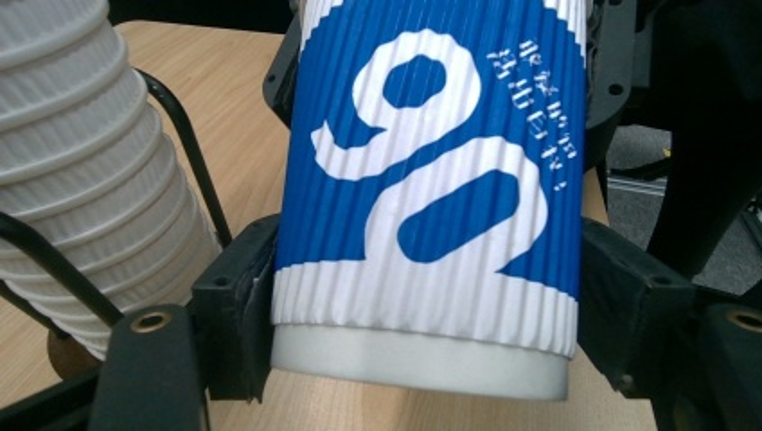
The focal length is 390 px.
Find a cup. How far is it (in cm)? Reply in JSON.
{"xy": [432, 180], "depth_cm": 6.1}
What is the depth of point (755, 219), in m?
1.139
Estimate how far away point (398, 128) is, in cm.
6.3
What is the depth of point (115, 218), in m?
0.135
